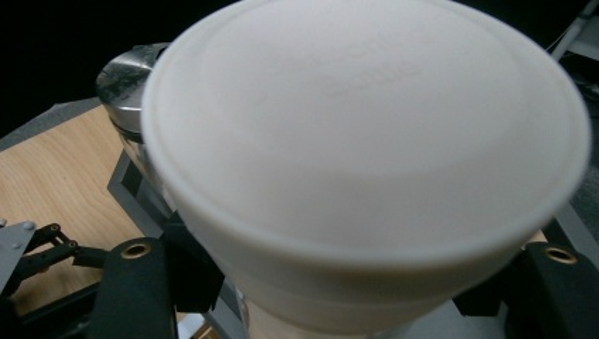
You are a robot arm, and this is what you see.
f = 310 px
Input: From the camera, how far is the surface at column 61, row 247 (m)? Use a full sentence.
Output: Seen from the camera, the surface at column 61, row 247 lies at a depth of 0.286 metres.
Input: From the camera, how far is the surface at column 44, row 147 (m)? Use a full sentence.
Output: Seen from the camera, the surface at column 44, row 147 lies at a depth of 0.423 metres.
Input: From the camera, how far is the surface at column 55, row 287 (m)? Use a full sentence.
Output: Seen from the camera, the surface at column 55, row 287 lies at a depth of 0.307 metres.
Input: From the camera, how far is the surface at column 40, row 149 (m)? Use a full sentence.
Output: Seen from the camera, the surface at column 40, row 149 lies at a depth of 0.421 metres.
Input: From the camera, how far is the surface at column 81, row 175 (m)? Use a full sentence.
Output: Seen from the camera, the surface at column 81, row 175 lies at a depth of 0.393 metres.
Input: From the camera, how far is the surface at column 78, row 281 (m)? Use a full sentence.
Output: Seen from the camera, the surface at column 78, row 281 lies at a depth of 0.309 metres.
